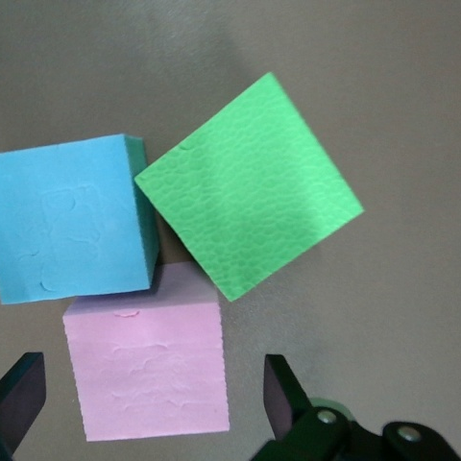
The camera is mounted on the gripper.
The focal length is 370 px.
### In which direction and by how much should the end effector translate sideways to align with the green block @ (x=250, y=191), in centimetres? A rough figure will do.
Should be 4 cm right.

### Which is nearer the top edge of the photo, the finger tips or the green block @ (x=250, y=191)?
The green block @ (x=250, y=191) is closer to the top edge than the finger tips.

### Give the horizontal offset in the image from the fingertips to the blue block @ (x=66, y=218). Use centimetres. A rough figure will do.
Looks like 3 cm left.

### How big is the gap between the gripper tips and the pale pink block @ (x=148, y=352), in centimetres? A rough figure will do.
2 cm, roughly.

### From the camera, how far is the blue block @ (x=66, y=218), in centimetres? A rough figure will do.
I'd say 14 cm.

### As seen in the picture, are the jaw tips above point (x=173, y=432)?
Yes.

